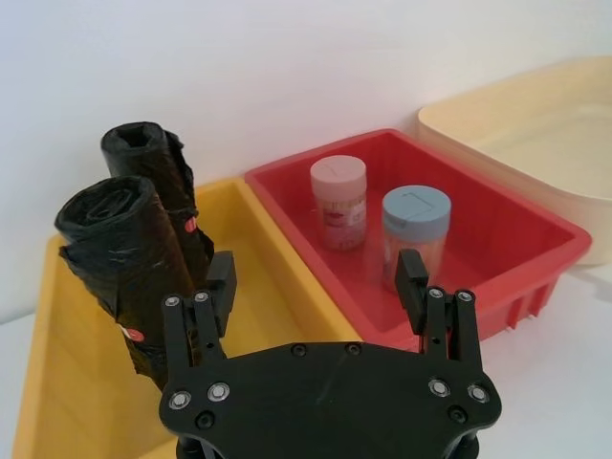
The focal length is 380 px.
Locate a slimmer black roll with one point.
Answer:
[158, 177]

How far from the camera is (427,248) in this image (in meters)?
0.279

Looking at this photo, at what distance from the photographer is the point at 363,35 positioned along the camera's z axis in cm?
38.0

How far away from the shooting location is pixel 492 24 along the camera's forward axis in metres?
0.463

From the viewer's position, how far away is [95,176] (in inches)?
12.30

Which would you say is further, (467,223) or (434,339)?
(467,223)

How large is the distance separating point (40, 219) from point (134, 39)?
0.536 feet

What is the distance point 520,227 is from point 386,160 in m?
0.176

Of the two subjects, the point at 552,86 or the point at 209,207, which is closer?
the point at 209,207

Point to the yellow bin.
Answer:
[277,287]

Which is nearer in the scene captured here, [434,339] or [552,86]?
[434,339]

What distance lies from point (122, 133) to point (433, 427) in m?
0.241

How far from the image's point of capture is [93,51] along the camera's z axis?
0.275 m

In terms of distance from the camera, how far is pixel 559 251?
25.0 centimetres

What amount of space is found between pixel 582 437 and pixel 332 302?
0.175 meters

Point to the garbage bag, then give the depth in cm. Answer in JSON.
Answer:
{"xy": [107, 244], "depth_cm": 16.0}

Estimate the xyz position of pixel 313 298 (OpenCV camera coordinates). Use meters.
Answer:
(0.005, 0.042, 0.235)

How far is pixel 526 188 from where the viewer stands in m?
0.305

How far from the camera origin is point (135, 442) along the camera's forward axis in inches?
9.74

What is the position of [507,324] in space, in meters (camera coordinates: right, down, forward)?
(0.154, 0.072, 0.285)
